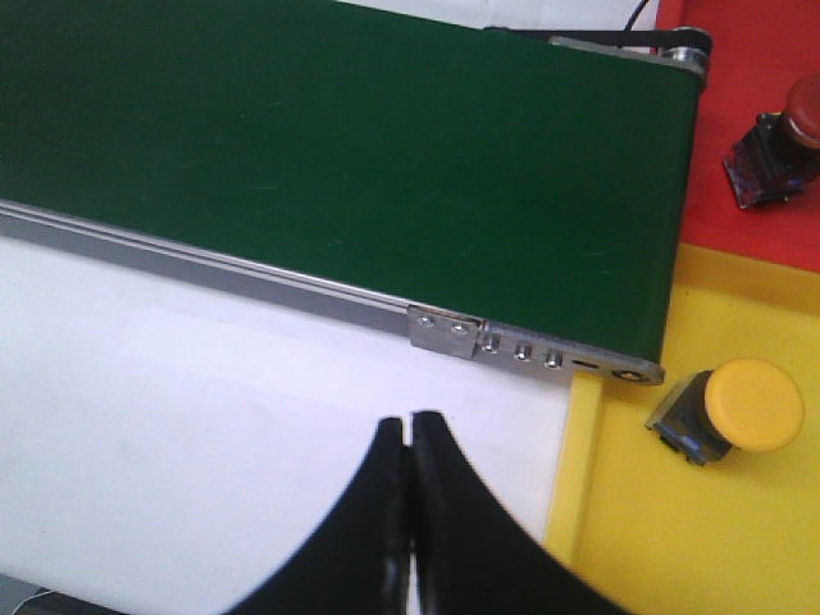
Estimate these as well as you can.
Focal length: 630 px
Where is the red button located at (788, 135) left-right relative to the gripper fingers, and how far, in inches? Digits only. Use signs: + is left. -7.2
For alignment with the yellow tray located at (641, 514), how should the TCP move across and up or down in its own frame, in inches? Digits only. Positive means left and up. -4.4, -5.5
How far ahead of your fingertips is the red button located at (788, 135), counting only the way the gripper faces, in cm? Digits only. 22.3
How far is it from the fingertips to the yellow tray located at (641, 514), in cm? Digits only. 23.9
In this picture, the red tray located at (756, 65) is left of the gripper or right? right
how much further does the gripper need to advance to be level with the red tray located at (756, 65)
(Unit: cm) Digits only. 32.4
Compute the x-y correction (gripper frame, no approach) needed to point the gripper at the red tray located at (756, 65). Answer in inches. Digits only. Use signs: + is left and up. -8.4, 2.5
